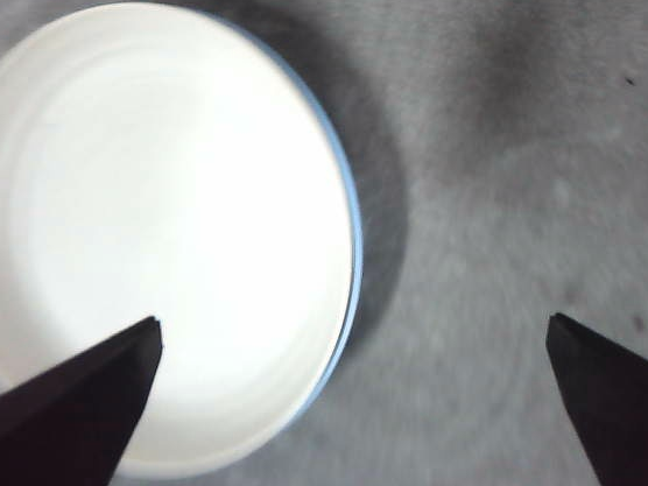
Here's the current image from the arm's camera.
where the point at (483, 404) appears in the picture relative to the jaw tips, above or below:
Below
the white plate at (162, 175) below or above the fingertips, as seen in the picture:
Above
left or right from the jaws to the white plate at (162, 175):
Left
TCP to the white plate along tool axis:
13.0cm
